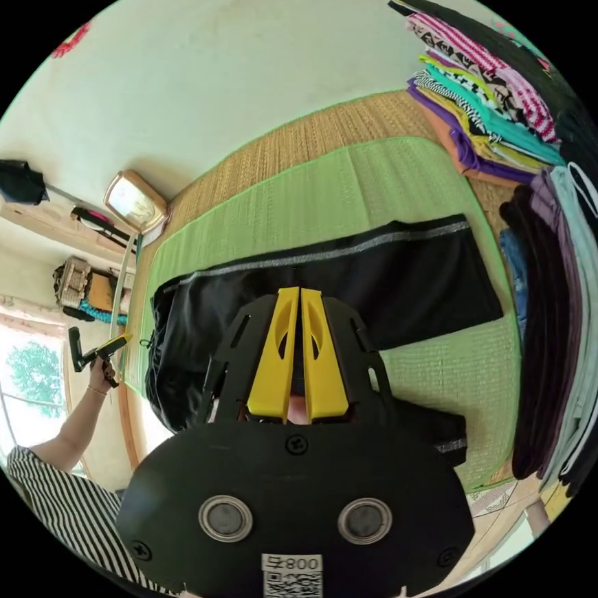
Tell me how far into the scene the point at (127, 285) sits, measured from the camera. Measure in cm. approx. 140.4 centimeters
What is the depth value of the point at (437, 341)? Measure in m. approx. 0.195 meters
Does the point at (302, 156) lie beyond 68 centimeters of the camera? no
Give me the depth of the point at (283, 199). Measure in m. approx. 0.358 meters
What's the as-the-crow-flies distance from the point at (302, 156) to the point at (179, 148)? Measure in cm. approx. 45.6 centimeters
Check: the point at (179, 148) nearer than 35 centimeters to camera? no
